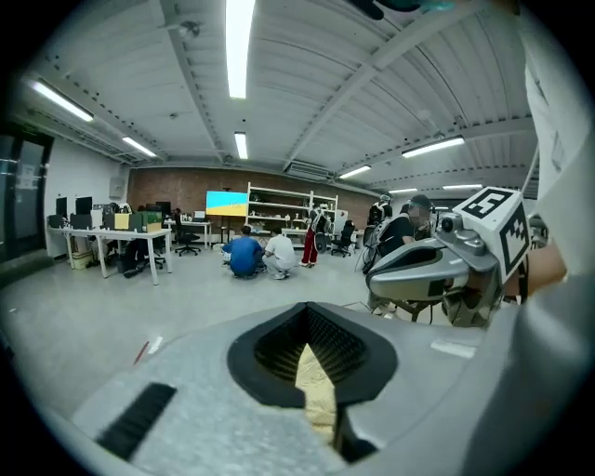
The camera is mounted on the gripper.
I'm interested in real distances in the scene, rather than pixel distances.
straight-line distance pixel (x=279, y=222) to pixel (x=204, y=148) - 11ft
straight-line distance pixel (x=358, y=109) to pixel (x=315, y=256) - 10ft
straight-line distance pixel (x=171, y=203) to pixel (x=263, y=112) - 13ft
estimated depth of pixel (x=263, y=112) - 6ft
